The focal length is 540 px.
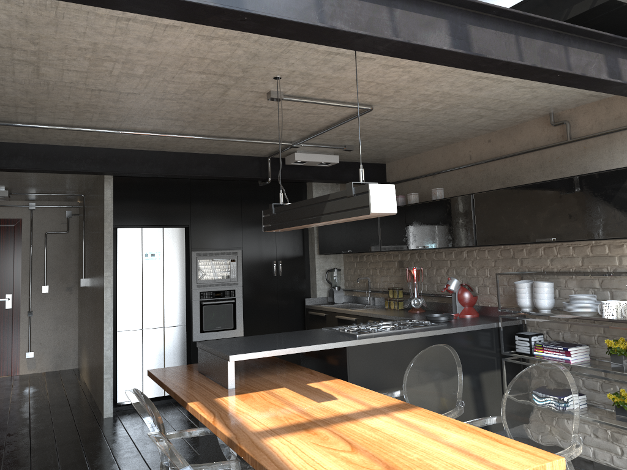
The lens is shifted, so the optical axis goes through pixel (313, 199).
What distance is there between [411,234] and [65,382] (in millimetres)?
5038

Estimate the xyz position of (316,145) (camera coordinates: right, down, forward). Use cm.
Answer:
(2, -48, 475)

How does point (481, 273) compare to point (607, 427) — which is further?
point (481, 273)

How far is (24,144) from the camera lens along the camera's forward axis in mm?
4335

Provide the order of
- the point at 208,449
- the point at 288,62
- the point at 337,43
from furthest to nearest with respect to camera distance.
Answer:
the point at 208,449 → the point at 288,62 → the point at 337,43

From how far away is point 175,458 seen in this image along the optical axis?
160cm

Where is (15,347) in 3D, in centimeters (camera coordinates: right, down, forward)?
(-422, 209, 766)

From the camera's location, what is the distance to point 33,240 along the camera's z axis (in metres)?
7.94

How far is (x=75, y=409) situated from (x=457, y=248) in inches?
167

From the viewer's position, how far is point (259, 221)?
644 cm

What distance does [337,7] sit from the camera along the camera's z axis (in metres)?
1.98

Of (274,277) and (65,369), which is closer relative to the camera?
(274,277)

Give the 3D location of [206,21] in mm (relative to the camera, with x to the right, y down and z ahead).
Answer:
(-351, -588, 1782)

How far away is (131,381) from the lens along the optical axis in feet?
18.3

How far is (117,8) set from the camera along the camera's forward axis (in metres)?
1.67

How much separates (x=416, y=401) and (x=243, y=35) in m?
2.19

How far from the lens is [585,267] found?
12.5 ft

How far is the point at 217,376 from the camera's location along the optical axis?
3333mm

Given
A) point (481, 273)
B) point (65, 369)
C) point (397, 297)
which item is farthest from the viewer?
point (65, 369)

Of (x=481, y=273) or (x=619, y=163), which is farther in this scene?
(x=481, y=273)

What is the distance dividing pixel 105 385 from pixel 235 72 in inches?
151

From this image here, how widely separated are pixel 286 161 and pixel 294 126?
1056mm

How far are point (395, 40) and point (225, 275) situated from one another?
4.59 m
